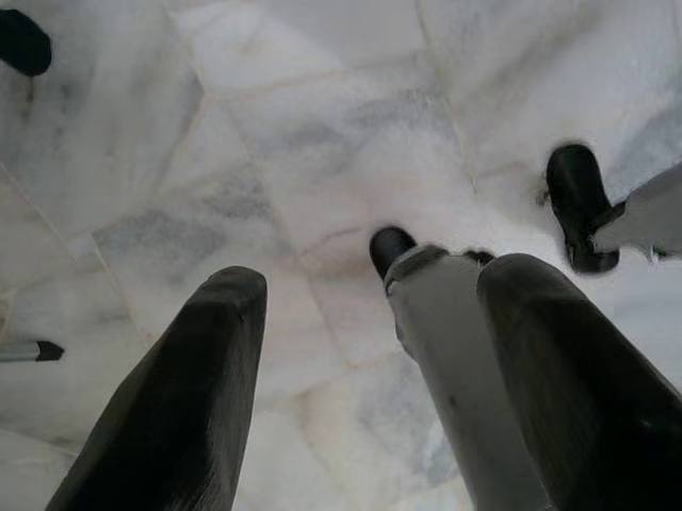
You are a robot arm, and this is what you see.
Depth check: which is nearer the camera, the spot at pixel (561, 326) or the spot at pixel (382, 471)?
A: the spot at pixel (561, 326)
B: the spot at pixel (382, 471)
A: the spot at pixel (561, 326)

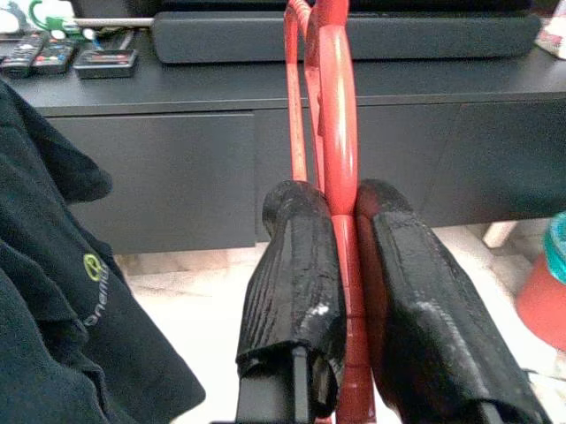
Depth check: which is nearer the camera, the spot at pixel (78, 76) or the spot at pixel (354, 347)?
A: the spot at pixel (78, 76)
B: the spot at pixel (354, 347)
B: the spot at pixel (354, 347)

